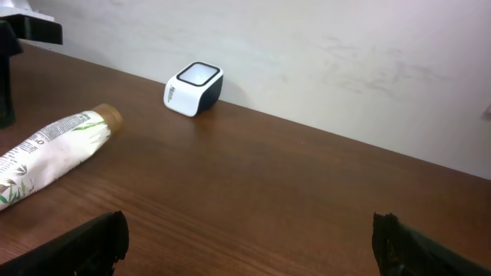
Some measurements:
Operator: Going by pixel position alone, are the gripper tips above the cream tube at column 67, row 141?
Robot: no
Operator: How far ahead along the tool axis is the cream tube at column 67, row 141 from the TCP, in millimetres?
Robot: around 207mm
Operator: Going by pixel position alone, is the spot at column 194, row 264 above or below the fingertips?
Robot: below
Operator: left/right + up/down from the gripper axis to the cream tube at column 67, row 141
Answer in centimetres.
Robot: 22.3cm left and 6.3cm down
